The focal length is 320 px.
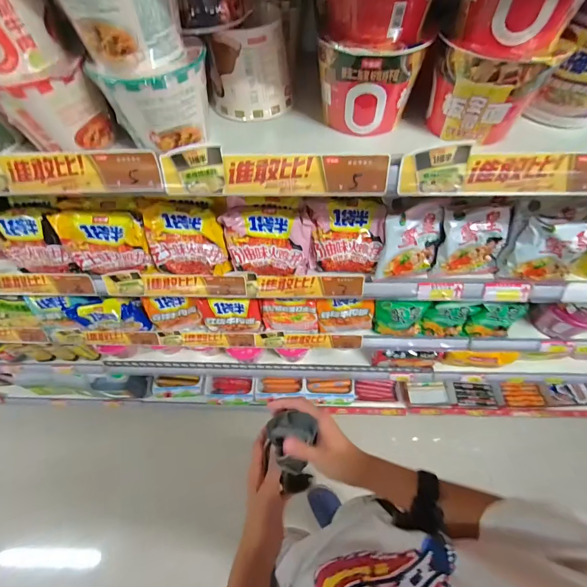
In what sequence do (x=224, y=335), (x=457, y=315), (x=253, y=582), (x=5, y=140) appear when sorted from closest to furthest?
(x=253, y=582) → (x=5, y=140) → (x=457, y=315) → (x=224, y=335)

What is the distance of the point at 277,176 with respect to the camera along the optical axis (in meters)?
0.421

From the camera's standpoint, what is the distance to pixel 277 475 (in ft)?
1.505

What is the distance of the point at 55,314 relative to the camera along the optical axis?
2.776 ft

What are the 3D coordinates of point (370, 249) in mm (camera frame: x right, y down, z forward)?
(146, -84, 598)

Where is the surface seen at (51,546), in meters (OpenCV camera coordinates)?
(-1.130, 1.184, 1.484)

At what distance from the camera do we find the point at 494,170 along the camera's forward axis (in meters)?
0.404

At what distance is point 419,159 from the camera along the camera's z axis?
41.0 cm

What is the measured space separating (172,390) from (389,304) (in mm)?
1071

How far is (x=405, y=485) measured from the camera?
427mm

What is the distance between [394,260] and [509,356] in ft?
2.357

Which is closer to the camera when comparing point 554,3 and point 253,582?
point 554,3

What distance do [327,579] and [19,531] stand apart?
192.0cm

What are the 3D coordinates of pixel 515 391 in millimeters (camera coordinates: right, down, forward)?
(951, 422, 1362)

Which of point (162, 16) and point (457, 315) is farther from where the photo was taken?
point (457, 315)

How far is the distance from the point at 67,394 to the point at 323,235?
1.439 m

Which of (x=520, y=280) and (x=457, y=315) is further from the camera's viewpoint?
(x=457, y=315)

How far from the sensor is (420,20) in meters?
0.353

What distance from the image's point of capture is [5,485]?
153.5cm

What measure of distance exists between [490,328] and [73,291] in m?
1.004

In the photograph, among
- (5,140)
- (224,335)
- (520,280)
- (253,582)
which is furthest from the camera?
(224,335)

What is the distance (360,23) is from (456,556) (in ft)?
1.878

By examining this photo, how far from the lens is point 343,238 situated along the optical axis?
1.994ft
